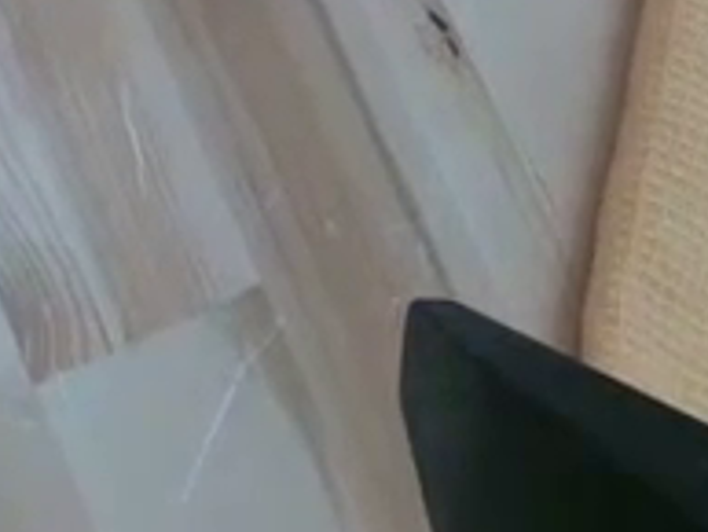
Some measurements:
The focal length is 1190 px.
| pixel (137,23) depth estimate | 19.7 centimetres |
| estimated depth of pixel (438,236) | 22.3 centimetres |
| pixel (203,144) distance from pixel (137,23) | 2.3 centimetres |
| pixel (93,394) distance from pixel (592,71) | 12.5 centimetres |
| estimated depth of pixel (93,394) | 18.2 centimetres |
